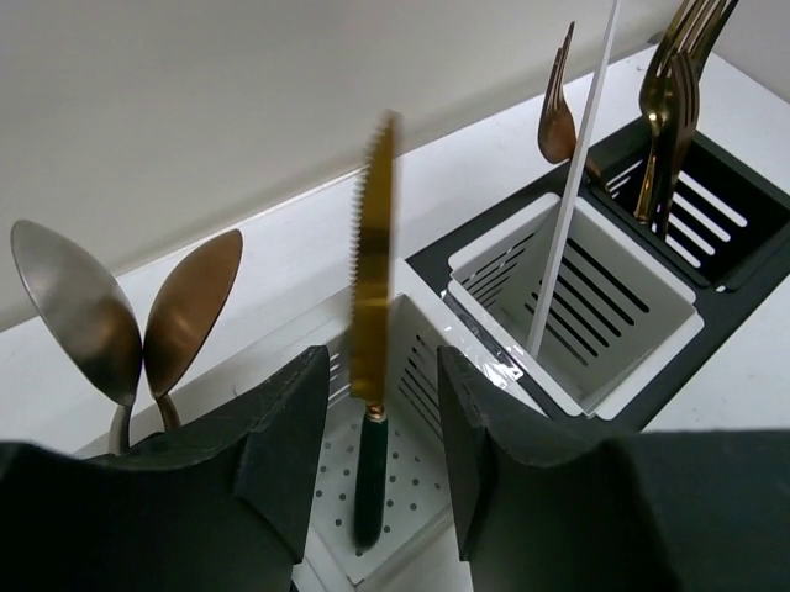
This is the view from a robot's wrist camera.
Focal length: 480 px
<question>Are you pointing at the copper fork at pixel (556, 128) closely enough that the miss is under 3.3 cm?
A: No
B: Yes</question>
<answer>A</answer>
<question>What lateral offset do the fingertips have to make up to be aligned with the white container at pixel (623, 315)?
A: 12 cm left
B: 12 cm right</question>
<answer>B</answer>
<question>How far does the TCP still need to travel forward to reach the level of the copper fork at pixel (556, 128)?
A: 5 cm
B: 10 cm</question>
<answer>B</answer>
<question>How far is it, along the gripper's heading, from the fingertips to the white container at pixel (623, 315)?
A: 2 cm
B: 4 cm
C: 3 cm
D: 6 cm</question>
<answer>D</answer>
